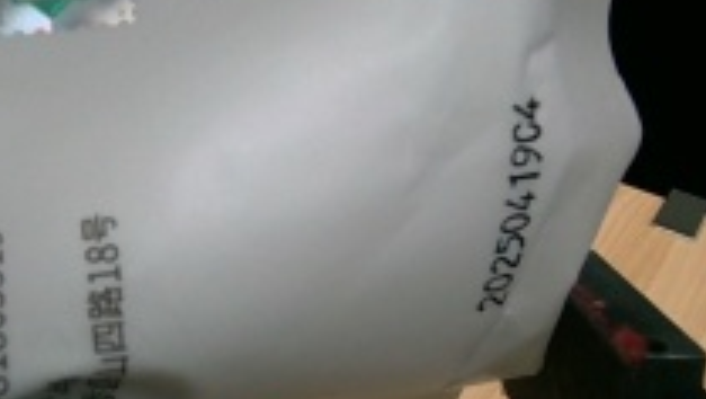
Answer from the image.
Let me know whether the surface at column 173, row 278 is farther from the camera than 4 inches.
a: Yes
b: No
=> b
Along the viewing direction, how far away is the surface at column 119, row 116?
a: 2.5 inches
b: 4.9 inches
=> a
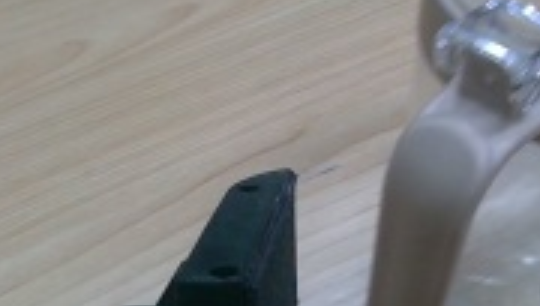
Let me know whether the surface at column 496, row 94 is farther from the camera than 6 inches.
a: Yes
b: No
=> b
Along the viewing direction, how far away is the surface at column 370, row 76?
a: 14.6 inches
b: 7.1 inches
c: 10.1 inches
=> c
